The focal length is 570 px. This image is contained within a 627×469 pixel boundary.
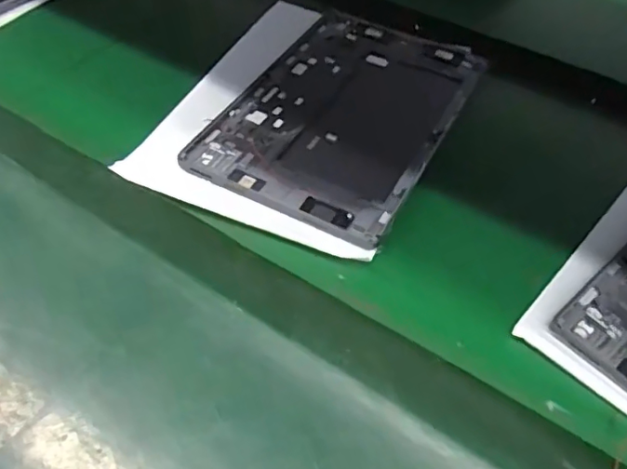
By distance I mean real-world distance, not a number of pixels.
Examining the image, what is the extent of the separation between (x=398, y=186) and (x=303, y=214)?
0.076 meters

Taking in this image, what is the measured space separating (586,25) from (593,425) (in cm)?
65.9

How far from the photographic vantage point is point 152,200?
396mm

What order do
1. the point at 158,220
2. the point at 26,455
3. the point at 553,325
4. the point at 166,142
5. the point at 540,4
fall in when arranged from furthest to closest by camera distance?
the point at 540,4 → the point at 166,142 → the point at 158,220 → the point at 553,325 → the point at 26,455

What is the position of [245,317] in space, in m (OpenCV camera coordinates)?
(-0.041, 0.050, 0.340)

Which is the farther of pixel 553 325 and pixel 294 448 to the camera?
pixel 553 325

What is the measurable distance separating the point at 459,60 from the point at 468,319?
284 mm

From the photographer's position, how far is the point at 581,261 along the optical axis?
0.383 meters

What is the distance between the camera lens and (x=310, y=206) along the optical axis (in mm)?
403

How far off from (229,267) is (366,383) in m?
0.114

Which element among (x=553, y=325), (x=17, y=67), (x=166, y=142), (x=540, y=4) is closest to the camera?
(x=553, y=325)

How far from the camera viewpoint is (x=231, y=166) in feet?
1.421

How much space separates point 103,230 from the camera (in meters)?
0.376

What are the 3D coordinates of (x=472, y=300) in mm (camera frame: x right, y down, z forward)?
(100, 41, 359)

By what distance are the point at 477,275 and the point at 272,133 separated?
19.6 centimetres

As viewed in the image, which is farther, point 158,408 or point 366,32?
point 366,32

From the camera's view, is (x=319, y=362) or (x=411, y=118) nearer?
(x=319, y=362)

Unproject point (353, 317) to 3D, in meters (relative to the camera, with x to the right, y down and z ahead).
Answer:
(0.024, 0.051, 0.345)

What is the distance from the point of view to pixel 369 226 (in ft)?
1.299

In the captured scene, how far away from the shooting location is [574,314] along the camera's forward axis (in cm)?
35.1

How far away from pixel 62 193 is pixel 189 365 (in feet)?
0.562

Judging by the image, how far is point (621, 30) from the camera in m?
0.781

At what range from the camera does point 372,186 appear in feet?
1.376
